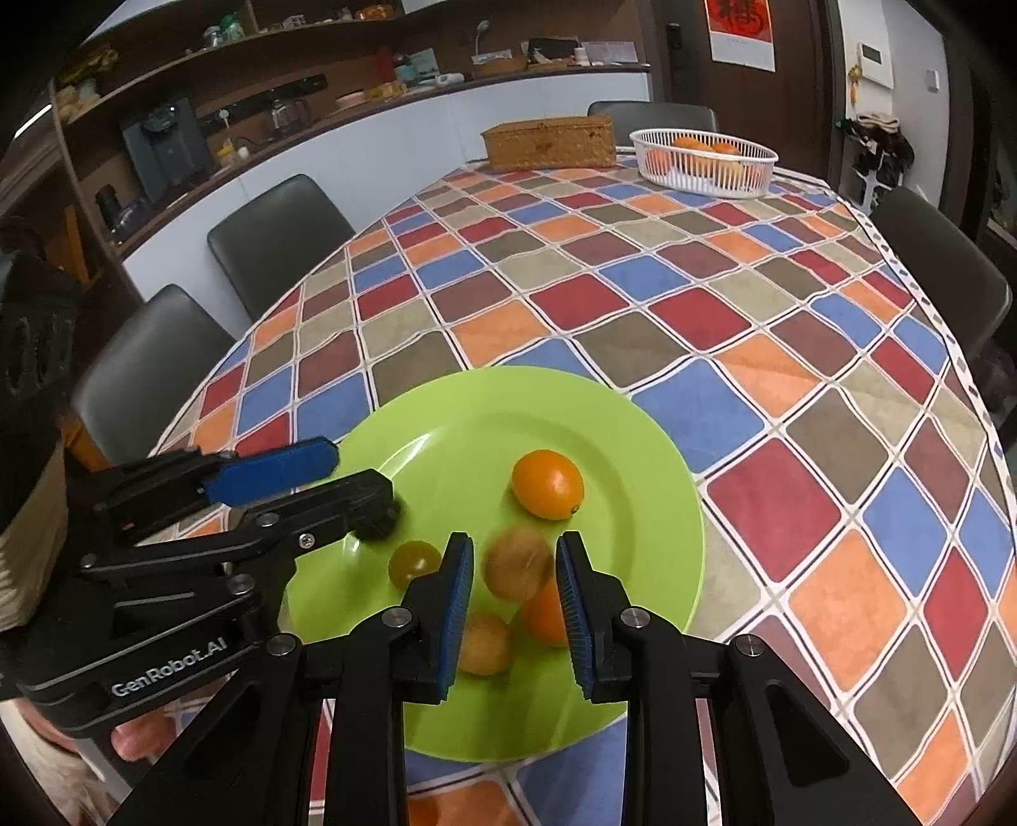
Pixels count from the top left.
Which side of the image would the plate located at (450,440) move toward on its way to the white basket located at (690,170), the left or the right?
Answer: Right
Relative to the white basket located at (690,170), where is the orange tomato located at (548,488) along the camera's left/right, up/down and forward/back axes? Roughly is fine.
Answer: Left 261 mm / down 445 mm / back 285 mm
If a person carried the woven brown box located at (548,142) to the orange tomato located at (548,488), would they be moving it farther from the camera or closer to the camera?
Answer: Closer
in the photo, does the woven brown box located at (548,142) have to go down or up to get to the orange tomato located at (548,488)?
Answer: Down
width of the orange tomato located at (548,488) more than 20 mm? Answer yes or no.
Answer: Yes
